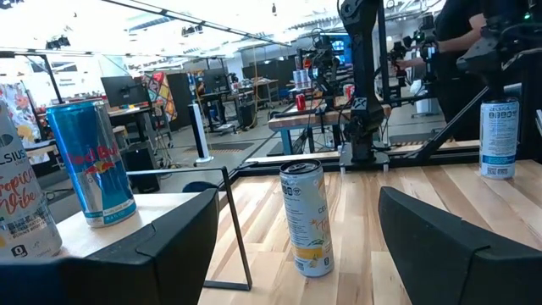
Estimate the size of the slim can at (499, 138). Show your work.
Actual size ~ 16.2 cm
Edges: (498, 179), (500, 100)
Size in pixels = sqrt((500 - 498)**2 + (179 - 100)**2) = 79 px
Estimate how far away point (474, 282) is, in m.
0.061
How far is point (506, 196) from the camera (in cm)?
48.9
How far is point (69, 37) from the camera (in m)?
4.481
